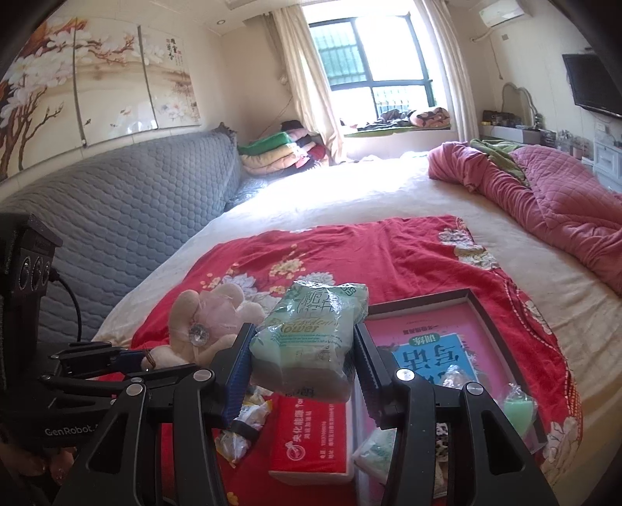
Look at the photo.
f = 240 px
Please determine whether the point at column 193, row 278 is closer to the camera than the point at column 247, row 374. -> No
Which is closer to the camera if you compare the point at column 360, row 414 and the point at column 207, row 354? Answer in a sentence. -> Pretty sure it's the point at column 207, row 354.
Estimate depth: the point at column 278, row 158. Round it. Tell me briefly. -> About 182 cm from the camera.
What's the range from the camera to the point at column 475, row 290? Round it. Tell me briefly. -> About 37 cm from the camera.
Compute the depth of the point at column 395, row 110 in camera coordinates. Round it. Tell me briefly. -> Approximately 270 cm.
